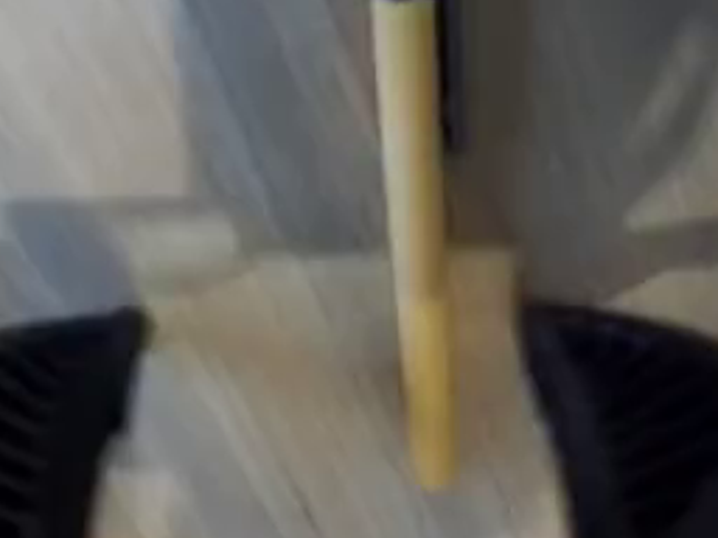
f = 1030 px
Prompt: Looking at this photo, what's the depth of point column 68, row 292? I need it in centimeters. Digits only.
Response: 20.0

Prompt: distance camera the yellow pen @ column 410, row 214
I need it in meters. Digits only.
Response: 0.186

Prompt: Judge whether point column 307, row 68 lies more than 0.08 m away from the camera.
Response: Yep.

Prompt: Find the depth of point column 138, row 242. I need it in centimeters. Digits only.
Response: 19.5

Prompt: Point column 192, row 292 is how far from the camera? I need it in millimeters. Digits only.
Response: 202

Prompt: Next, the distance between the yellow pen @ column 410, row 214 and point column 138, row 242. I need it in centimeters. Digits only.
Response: 5.2

